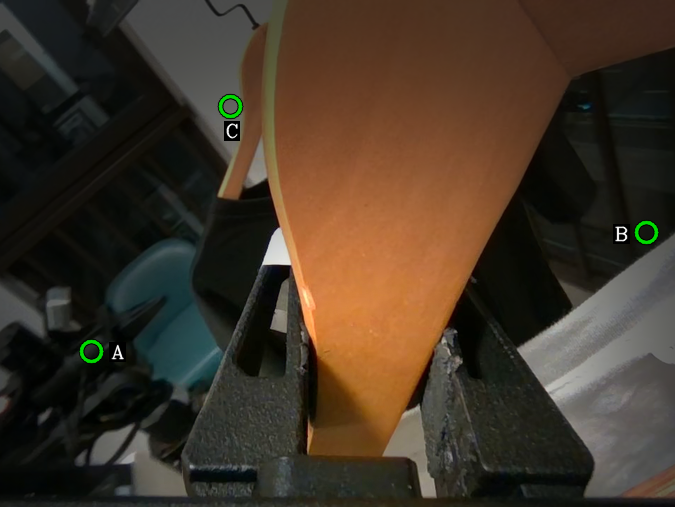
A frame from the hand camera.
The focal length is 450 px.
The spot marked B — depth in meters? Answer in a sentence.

The spot marked B sits 0.908 metres from the camera.

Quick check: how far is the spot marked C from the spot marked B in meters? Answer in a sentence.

distance from the spot marked C to the spot marked B is roughly 1.156 metres

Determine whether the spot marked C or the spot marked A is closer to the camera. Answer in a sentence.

Of the spot marked C and the spot marked A, the lower depth value goes to the spot marked A.

